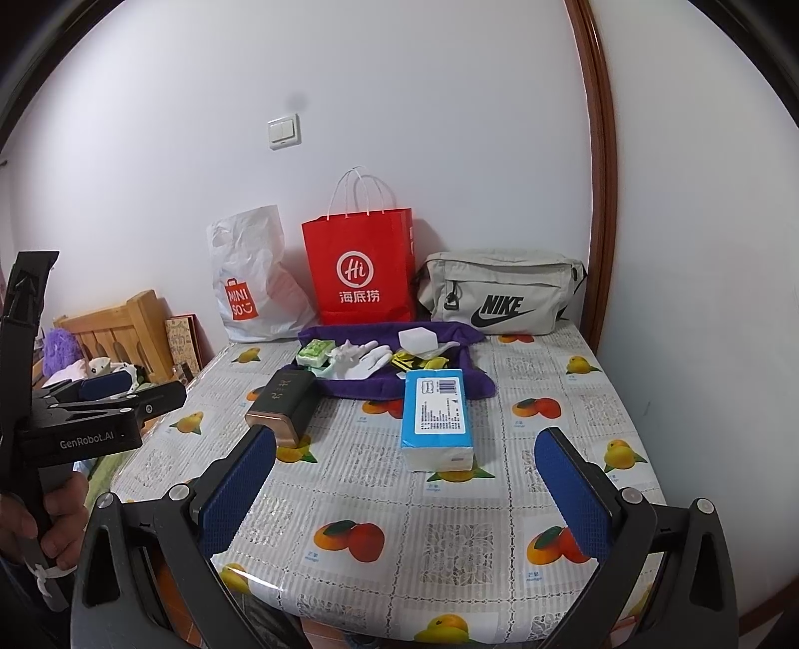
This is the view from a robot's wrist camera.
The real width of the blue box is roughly 87 mm.
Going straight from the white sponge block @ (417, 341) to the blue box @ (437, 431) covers 203 mm.
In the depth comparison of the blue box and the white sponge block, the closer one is the blue box.
